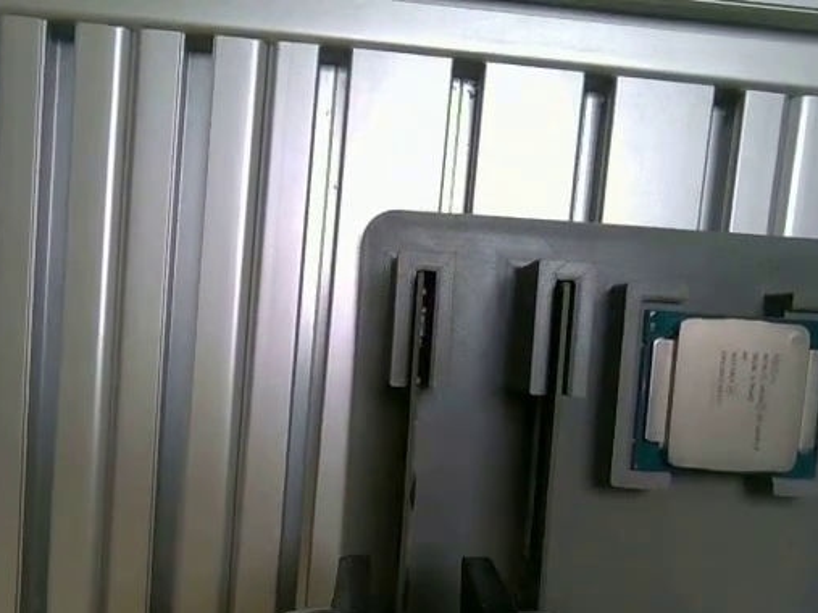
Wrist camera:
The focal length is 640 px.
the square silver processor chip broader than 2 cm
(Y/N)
Y
